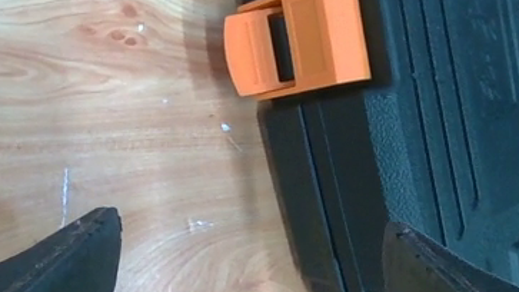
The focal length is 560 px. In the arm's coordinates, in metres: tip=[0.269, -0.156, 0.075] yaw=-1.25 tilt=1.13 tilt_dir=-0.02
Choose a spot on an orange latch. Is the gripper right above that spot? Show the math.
Orange latch: pixel (320, 9)
Spot straight below the gripper: (144, 228)
Error right in the picture ≈ 0.034 m
Error up in the picture ≈ 0.074 m
Picture right, in the arm's axes = (cos(yaw), sin(yaw)) = (cos(-1.25), sin(-1.25)) = (0.315, -0.949)
Picture up, in the arm's axes = (-sin(yaw), cos(yaw)) = (0.949, 0.315)
Move = error right × picture right + error up × picture up = 0.034 × (0.315, -0.949) + 0.074 × (0.949, 0.315) = (0.081, -0.009) m
Goal = tip + move = (0.269, -0.156) + (0.081, -0.009) = (0.350, -0.165) m
Distance to move = √(0.081² + (-0.009)²) = 0.081 m
Lined up (within 0.02 m)? 0.081 ≥ 0.02, so no
